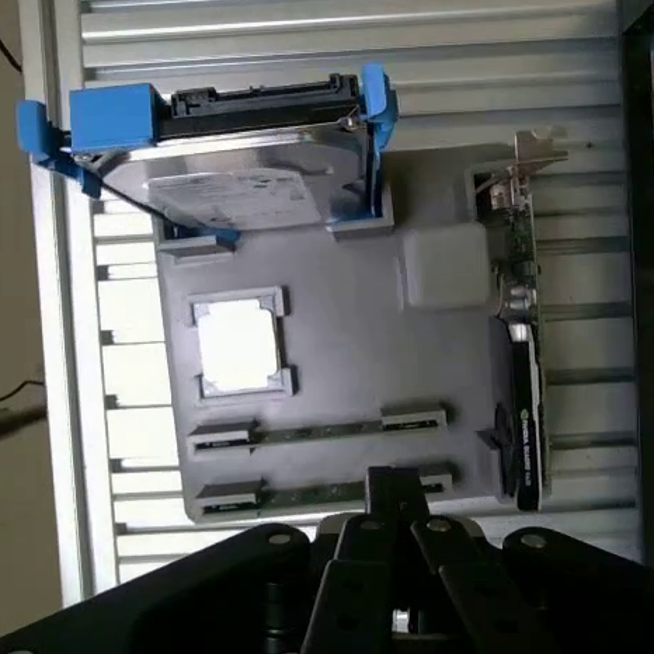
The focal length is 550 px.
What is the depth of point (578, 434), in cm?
33.5
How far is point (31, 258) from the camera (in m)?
1.168
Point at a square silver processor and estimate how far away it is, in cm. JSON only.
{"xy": [236, 322], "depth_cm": 31.3}
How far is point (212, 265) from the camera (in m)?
0.326
